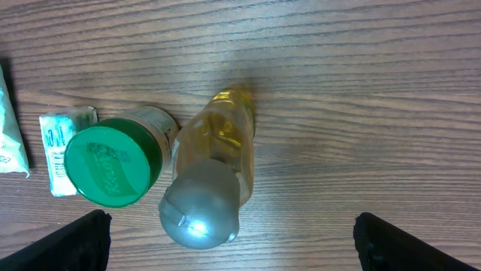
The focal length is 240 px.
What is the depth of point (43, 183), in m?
0.280
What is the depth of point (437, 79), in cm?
22.4
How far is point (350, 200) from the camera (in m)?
0.264
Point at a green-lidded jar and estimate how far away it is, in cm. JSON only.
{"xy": [119, 151], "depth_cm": 17.3}
